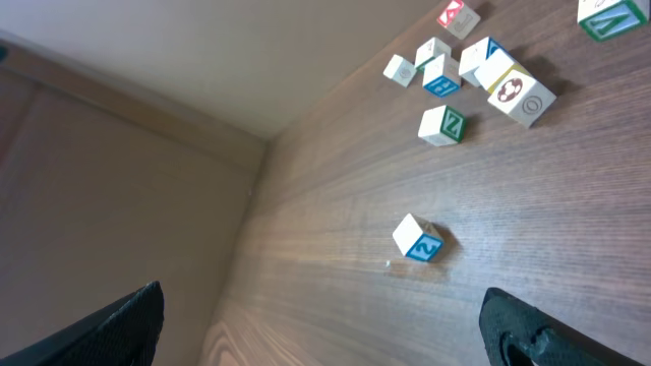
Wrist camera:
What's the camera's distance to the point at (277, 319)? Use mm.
562 mm.
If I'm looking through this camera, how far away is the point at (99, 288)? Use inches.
33.1 in.
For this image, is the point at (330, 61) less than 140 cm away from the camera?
Yes.
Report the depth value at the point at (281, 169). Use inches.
33.5 in.
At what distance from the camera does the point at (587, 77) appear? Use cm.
24.4 cm.
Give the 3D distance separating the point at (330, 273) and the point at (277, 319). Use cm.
16.8 cm.
